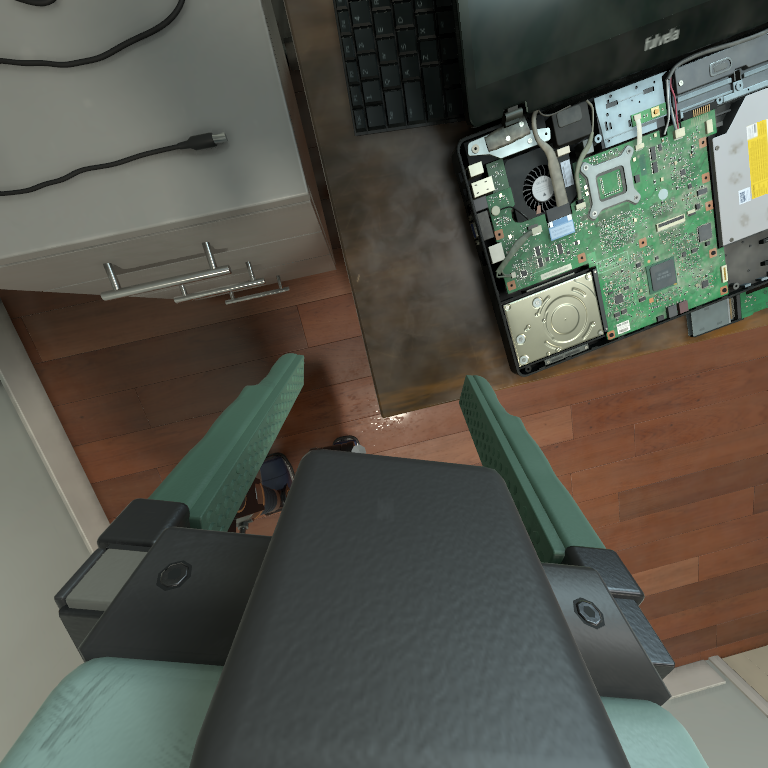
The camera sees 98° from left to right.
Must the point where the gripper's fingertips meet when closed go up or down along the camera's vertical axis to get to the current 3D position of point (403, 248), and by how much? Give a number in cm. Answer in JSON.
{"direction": "up", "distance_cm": 13.7}

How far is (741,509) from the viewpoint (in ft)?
4.641

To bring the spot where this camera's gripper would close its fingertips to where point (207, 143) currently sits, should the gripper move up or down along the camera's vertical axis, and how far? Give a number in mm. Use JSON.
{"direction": "up", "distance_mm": 230}

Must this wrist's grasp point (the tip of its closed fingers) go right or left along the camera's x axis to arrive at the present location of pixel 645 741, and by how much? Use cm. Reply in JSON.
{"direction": "right", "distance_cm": 3.2}

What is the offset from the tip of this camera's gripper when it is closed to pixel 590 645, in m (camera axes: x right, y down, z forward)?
(0.031, 0.042, -0.119)

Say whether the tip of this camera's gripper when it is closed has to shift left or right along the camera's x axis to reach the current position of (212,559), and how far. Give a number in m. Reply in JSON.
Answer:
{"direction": "left", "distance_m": 0.028}

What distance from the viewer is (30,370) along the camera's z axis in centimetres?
100.6

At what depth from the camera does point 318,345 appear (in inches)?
42.98

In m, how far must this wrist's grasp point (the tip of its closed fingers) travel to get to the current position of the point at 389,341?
0.194

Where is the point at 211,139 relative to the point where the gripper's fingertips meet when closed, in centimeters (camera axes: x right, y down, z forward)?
(-16.6, -23.3, 14.9)

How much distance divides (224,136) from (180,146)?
0.043 meters

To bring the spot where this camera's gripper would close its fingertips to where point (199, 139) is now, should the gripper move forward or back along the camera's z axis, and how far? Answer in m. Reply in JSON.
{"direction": "forward", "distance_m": 0.147}

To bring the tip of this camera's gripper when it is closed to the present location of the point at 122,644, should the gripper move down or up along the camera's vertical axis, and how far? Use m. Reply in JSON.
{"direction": "down", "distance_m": 0.036}

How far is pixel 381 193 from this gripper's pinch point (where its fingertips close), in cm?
24.2

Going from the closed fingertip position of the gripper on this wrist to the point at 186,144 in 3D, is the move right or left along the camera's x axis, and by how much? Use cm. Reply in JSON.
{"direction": "left", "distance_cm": 19.1}

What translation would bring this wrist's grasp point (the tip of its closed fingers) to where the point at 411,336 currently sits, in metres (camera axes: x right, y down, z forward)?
(0.030, -0.049, 0.190)

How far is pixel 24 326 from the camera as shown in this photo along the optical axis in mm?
994

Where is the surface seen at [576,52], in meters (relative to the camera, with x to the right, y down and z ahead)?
(0.163, -0.280, 0.279)
